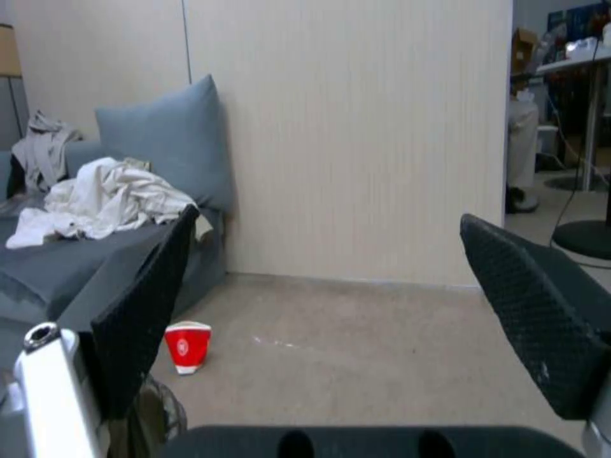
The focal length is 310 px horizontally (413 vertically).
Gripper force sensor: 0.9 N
- Could you check if the spot at <202, 122> is closer to the camera than 200 centimetres?
- Yes
- What depth would a depth sensor at the camera report for the spot at <428, 179> in cm? Round it. Write numbers in words.
- One hundred eighteen centimetres
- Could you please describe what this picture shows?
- A robot gripper's two dark fingers frame a bare floor with a red and white paper cup on it, beside a grey-blue couch with a cushion and rumpled cloths, with a pale panel behind and part of a person and a table at the right.
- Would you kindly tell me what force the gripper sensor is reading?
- 0.9 N
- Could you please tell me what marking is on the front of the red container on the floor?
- A round white logo
- Depth-wise, the point at <155, 413> or the spot at <77, 110>: which comes first?
- The point at <155, 413>
